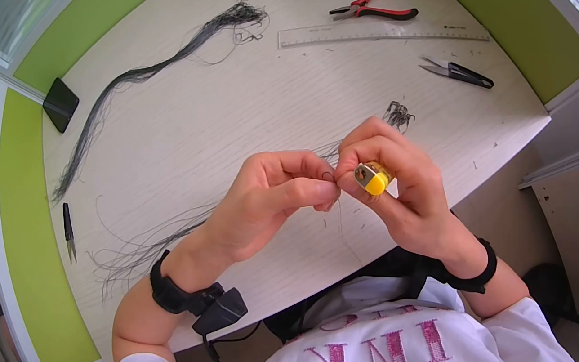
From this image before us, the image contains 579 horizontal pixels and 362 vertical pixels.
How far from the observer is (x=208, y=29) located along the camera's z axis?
36.4 centimetres

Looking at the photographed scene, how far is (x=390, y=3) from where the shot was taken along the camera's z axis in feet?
1.028

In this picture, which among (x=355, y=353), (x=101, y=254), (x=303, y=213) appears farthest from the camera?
(x=101, y=254)

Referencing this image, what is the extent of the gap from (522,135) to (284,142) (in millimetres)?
308

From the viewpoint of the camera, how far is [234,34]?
1.161ft

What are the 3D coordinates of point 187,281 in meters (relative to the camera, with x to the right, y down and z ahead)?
(-0.094, 0.092, 0.228)

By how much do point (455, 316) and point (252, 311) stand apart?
21.9cm

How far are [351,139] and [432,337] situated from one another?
19.1 cm

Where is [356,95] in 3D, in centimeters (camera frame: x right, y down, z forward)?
(7.7, -10.0, 30.5)

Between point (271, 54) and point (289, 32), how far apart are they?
0.042 metres

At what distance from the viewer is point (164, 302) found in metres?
0.232

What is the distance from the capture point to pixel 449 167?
0.892 ft

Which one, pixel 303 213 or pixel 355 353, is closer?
pixel 355 353

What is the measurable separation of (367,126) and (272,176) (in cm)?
8.0

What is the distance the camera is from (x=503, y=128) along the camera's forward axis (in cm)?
26.3

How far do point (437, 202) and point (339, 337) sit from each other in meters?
0.170

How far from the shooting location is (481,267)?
0.211 m

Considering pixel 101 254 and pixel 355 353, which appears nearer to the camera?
pixel 355 353

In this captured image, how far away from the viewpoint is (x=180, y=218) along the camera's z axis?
0.323 metres

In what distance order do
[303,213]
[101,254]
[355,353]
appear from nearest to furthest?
[355,353] → [303,213] → [101,254]

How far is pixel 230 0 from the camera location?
37.3cm

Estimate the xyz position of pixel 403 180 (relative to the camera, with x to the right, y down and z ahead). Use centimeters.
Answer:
(7.5, 0.0, 17.2)

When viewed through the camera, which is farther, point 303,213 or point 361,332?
point 303,213
